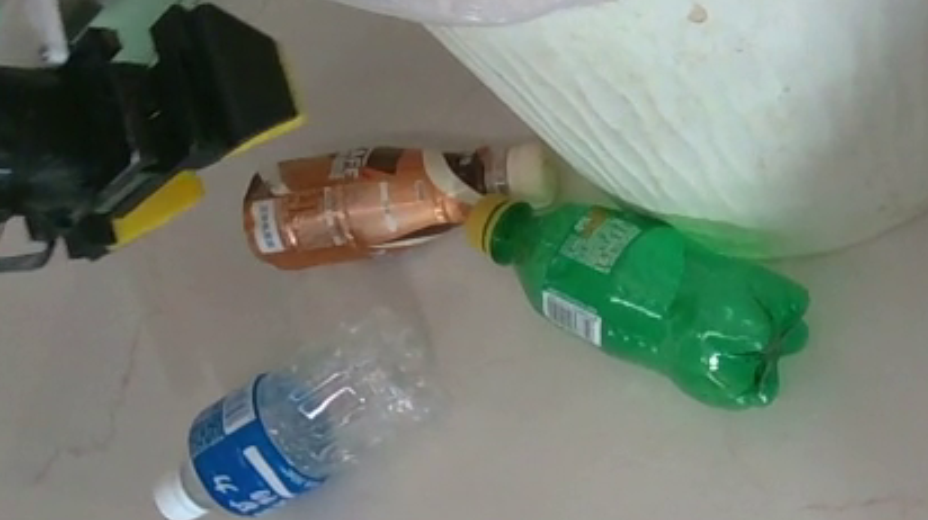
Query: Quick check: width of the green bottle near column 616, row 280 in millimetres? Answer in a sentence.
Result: From the image, the width of the green bottle near column 616, row 280 is estimated at 58 mm.
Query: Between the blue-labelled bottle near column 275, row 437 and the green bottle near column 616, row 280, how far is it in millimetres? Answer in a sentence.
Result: Going straight from the green bottle near column 616, row 280 to the blue-labelled bottle near column 275, row 437 covers 180 mm.
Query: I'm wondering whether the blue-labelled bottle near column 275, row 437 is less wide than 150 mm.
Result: yes
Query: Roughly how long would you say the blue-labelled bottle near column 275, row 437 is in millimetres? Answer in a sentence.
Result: The length of the blue-labelled bottle near column 275, row 437 is about 160 mm.
